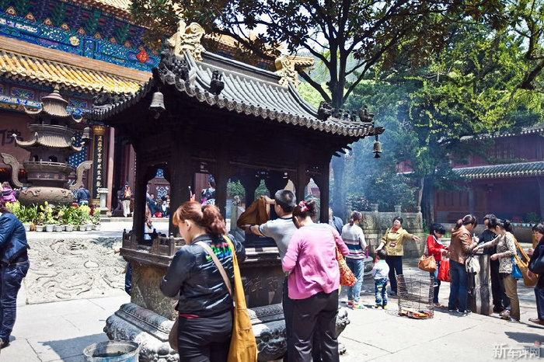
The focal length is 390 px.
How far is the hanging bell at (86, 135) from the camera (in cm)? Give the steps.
Endpoints: (86, 126), (86, 143)
Physical span ≈ 33.0 cm
Span in pixels = 143 − 126 = 17 px
Depth = focal length × physical span ÷ span in pixels = 390 × 33.0 ÷ 17 = 757.1 cm
